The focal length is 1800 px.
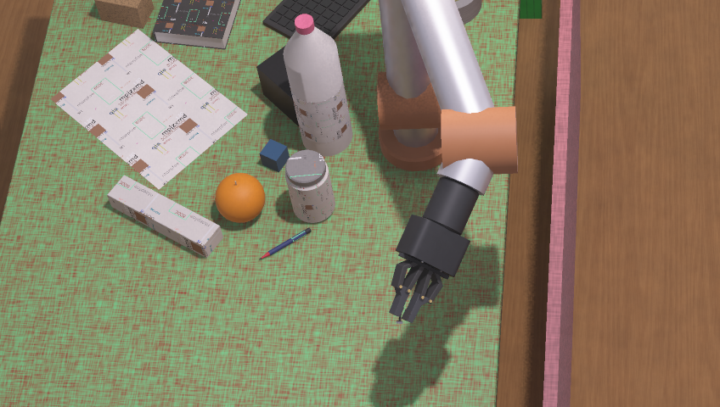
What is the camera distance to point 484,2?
127.16 inches

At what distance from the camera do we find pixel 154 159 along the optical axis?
3.111 m

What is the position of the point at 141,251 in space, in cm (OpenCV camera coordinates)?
(-36.6, 8.0, 300.9)

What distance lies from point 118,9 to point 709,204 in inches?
50.04

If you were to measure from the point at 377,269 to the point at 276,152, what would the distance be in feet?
0.922

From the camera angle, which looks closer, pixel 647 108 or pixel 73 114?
pixel 73 114

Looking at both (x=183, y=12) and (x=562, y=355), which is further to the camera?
(x=183, y=12)

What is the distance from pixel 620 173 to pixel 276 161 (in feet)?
3.179

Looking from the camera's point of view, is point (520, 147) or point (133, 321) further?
point (520, 147)

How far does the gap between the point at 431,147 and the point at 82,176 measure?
607mm

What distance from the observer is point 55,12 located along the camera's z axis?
130.82 inches

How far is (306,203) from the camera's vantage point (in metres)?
2.949

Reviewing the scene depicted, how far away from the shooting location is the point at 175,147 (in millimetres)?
3121

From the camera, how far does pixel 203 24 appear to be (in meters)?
3.228

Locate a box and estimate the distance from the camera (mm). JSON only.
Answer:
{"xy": [165, 216], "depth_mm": 2997}

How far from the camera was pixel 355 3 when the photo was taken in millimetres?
3237

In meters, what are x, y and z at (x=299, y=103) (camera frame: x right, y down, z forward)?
(-0.100, -0.166, 2.969)

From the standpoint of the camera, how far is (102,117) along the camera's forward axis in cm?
317.5
